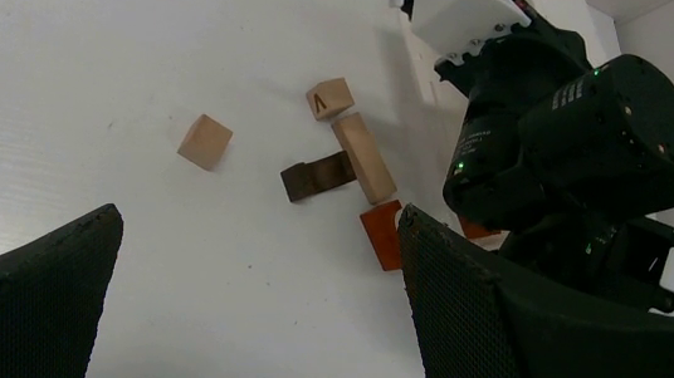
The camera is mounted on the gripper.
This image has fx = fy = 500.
1. Suppose the image is rotated so its right edge becomes the top edge. Would the tan cube located at (328,98) be below or above the block located at (205,142)?
above
2. If a wipe transition reveals the image starting from the left edge, is the gripper revealed after or before the tan cube located at (328,98)?
before
